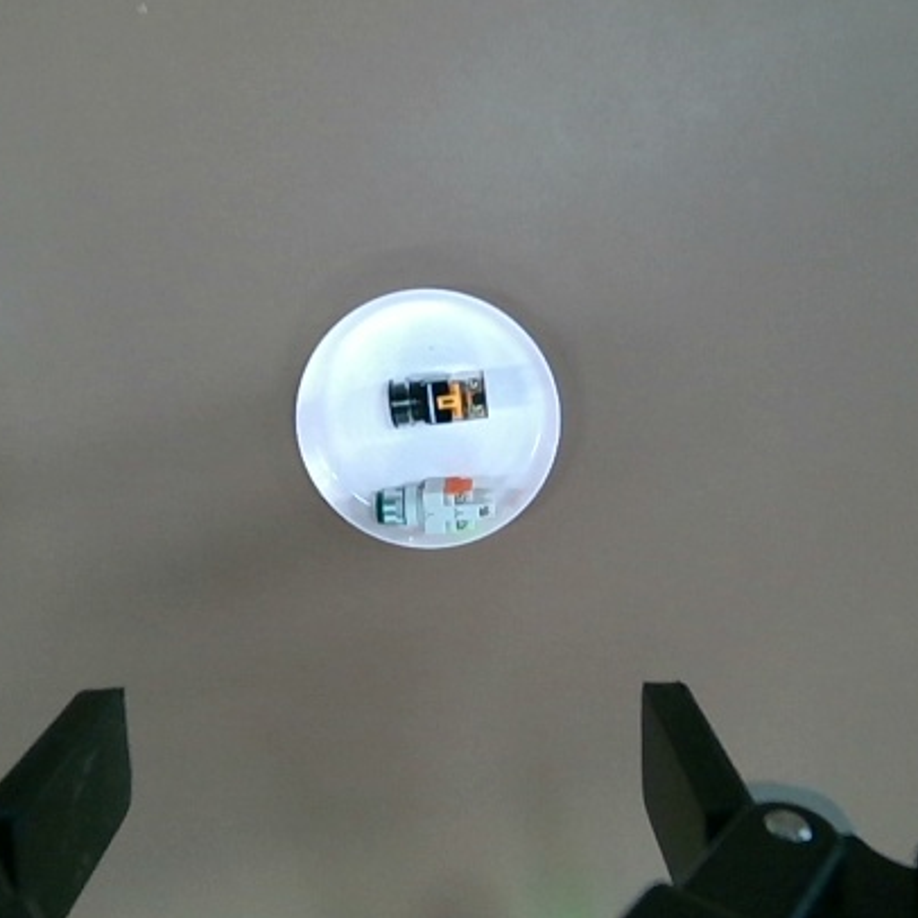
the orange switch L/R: right
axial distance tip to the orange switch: 43.0 cm
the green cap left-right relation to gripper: right
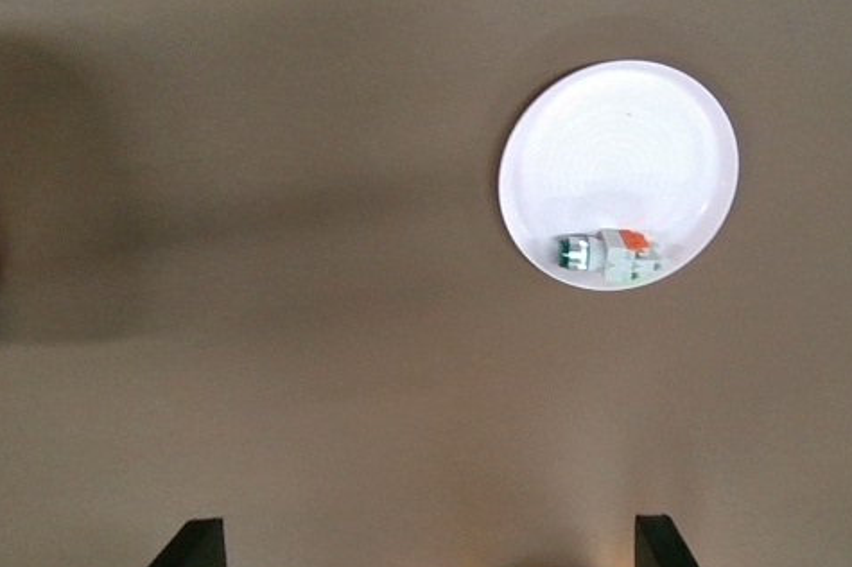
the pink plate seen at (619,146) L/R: right
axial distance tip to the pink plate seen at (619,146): 38.6 cm
